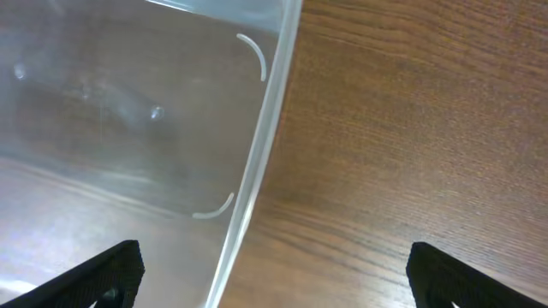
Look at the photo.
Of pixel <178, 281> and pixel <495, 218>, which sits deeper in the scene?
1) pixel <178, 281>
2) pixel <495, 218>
1) pixel <178, 281>
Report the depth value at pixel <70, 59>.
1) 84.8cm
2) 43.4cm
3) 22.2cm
3) 22.2cm
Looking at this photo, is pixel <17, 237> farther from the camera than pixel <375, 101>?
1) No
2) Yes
2) Yes
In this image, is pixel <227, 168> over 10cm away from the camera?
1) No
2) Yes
2) Yes
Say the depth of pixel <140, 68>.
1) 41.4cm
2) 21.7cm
2) 21.7cm
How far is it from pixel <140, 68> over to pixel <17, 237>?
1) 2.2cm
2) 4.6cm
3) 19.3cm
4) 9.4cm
3) 19.3cm
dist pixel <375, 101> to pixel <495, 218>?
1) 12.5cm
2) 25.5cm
1) 12.5cm
